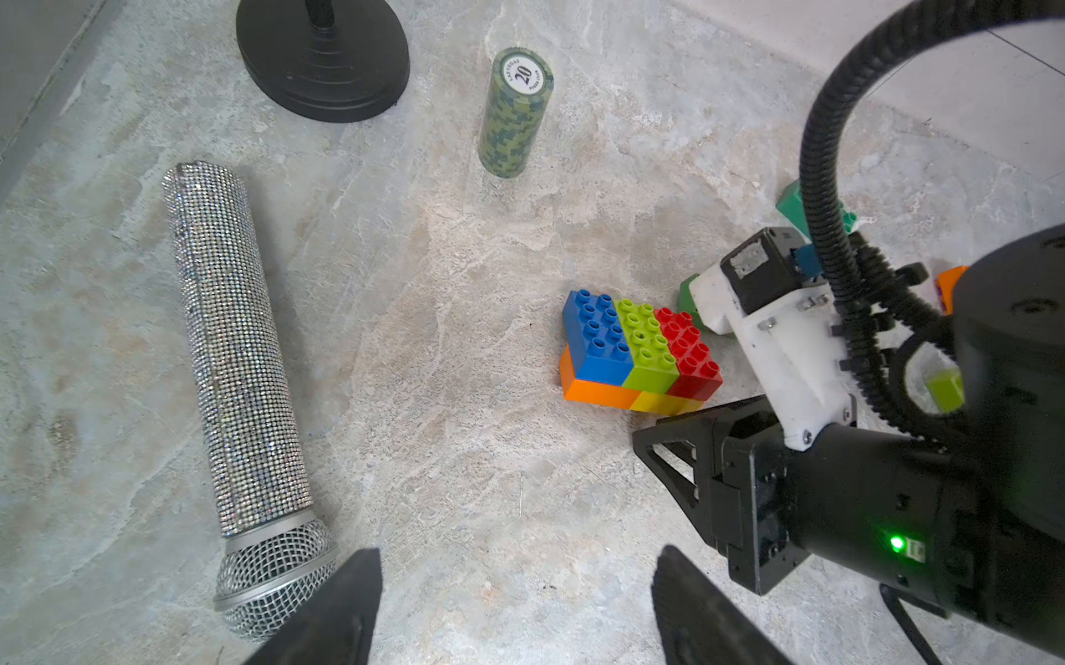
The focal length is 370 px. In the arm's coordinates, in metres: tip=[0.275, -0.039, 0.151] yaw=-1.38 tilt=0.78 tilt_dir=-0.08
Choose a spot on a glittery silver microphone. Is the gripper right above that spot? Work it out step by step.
Glittery silver microphone: at (242, 357)
Where the gripper would land: (460, 503)
Error right in the image ≈ -0.113 m
Error up in the image ≈ 0.069 m
Image right, in the arm's axes = (cos(yaw), sin(yaw)) = (cos(-1.38), sin(-1.38)) = (0.190, -0.982)
Image up, in the arm's axes = (-sin(yaw), cos(yaw)) = (0.982, 0.190)
Move = error right * image right + error up * image up = -0.113 * (0.190, -0.982) + 0.069 * (0.982, 0.190) = (0.046, 0.124) m
New position = tip + move = (0.275, -0.039) + (0.046, 0.124) = (0.321, 0.085) m
Length of the move = sqrt(0.046^2 + 0.124^2) = 0.132 m
Lined up (within 0.02 m)? 0.132 >= 0.02, so no
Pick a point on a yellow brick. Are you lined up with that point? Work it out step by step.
Yellow brick: at (662, 403)
Where the gripper would land: (460, 503)
Error right in the image ≈ 0.132 m
Error up in the image ≈ 0.057 m
Image right, in the arm's axes = (cos(yaw), sin(yaw)) = (cos(-1.38), sin(-1.38)) = (0.190, -0.982)
Image up, in the arm's axes = (-sin(yaw), cos(yaw)) = (0.982, 0.190)
Move = error right * image right + error up * image up = 0.132 * (0.190, -0.982) + 0.057 * (0.982, 0.190) = (0.081, -0.119) m
New position = tip + move = (0.275, -0.039) + (0.081, -0.119) = (0.356, -0.158) m
Length of the move = sqrt(0.081^2 + (-0.119)^2) = 0.144 m
Lined up (within 0.02 m)? 0.144 >= 0.02, so no
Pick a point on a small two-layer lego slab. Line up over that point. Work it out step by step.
Small two-layer lego slab: at (637, 357)
Where the gripper would land: (460, 503)
Error right in the image ≈ 0.102 m
Error up in the image ≈ 0.079 m
Image right, in the arm's axes = (cos(yaw), sin(yaw)) = (cos(-1.38), sin(-1.38)) = (0.190, -0.982)
Image up, in the arm's axes = (-sin(yaw), cos(yaw)) = (0.982, 0.190)
Move = error right * image right + error up * image up = 0.102 * (0.190, -0.982) + 0.079 * (0.982, 0.190) = (0.097, -0.085) m
New position = tip + move = (0.275, -0.039) + (0.097, -0.085) = (0.372, -0.124) m
Length of the move = sqrt(0.097^2 + (-0.085)^2) = 0.129 m
Lined up before the move (within 0.02 m)? 0.129 >= 0.02, so no
